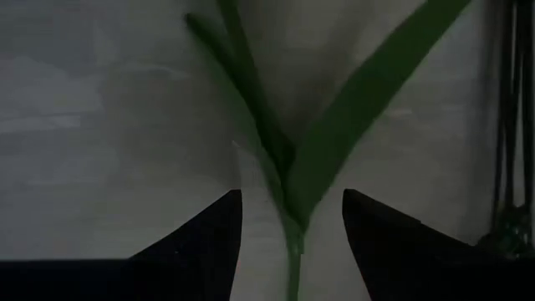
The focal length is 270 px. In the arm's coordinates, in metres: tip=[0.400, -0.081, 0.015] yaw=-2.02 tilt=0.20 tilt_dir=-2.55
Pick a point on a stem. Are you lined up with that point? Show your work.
Stem: at (287, 226)
Going straight down, the gripper lands at: (288, 187)
Gap right in the image ≈ 0.001 m
Gap up in the image ≈ -0.024 m
Image right, in the arm's axes = (cos(yaw), sin(yaw)) = (cos(-2.02), sin(-2.02)) = (-0.434, -0.901)
Image up, in the arm's axes = (-sin(yaw), cos(yaw)) = (0.901, -0.434)
Move = gap right × image right + gap up × image up = 0.001 × (-0.434, -0.901) + (-0.024) × (0.901, -0.434) = (-0.022, 0.010) m
Target = tip + move = (0.400, -0.081) + (-0.022, 0.010) = (0.378, -0.071) m
Length of the move = √((-0.022)² + 0.010²) = 0.024 m
Lined up (within 0.02 m)? 0.024 ≥ 0.02, so no
